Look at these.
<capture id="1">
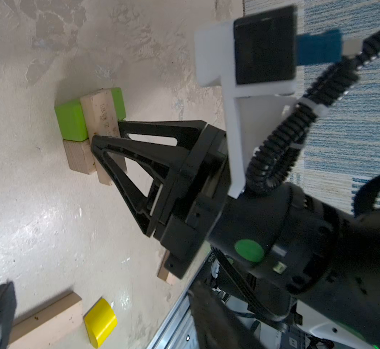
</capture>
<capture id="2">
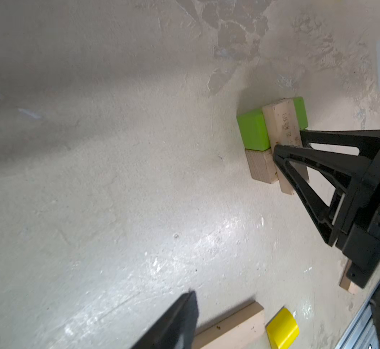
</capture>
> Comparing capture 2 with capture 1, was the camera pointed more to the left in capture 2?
yes
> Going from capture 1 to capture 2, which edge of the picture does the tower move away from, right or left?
left
